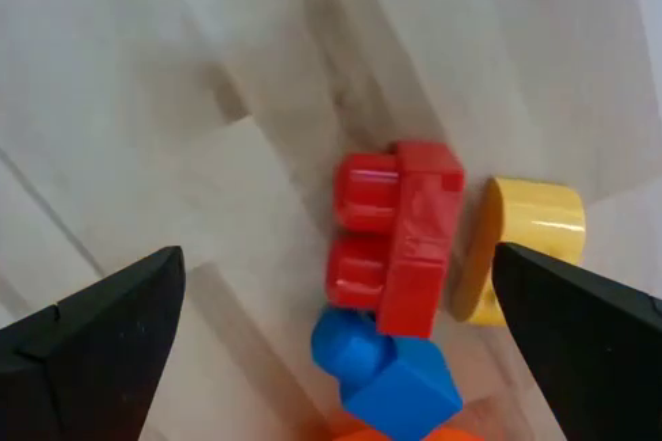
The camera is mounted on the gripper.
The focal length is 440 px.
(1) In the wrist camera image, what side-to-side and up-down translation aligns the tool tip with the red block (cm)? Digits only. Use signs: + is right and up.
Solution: [1.8, 0.8]
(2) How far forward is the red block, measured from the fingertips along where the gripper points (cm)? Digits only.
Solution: 3.5
